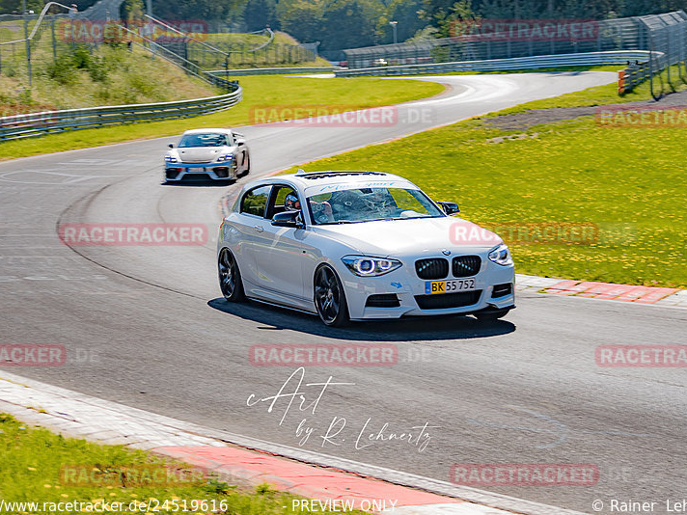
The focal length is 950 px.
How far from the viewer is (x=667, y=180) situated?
76.3 feet

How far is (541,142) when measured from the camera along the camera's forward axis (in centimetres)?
3024

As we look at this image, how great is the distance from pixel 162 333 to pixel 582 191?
1441 cm

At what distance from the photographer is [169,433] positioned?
6.77m

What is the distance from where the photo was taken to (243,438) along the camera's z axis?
6.90m

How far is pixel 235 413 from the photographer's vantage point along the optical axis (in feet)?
24.8

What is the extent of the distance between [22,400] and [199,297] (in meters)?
5.40

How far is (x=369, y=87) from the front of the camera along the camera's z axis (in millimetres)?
67061

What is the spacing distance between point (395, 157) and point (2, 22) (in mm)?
22095

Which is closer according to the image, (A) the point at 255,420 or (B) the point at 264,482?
(B) the point at 264,482

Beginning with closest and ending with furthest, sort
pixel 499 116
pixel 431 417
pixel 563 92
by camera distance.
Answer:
pixel 431 417 → pixel 499 116 → pixel 563 92

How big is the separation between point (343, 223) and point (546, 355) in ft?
9.73

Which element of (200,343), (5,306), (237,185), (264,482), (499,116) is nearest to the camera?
(264,482)

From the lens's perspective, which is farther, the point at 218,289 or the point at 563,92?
the point at 563,92

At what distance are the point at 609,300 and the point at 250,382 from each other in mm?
5764

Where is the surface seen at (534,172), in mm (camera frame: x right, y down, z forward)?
(5110, -2290, 25432)

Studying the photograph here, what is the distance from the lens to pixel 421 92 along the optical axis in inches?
2329

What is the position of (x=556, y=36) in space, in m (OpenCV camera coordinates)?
(16.61, -17.29, 74.05)

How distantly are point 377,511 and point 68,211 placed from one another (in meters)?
18.5

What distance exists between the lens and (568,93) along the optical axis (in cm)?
4777

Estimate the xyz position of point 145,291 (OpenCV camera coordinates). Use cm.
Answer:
(-272, 47, 1303)

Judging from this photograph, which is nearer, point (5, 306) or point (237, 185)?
point (5, 306)

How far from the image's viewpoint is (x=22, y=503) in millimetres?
5041
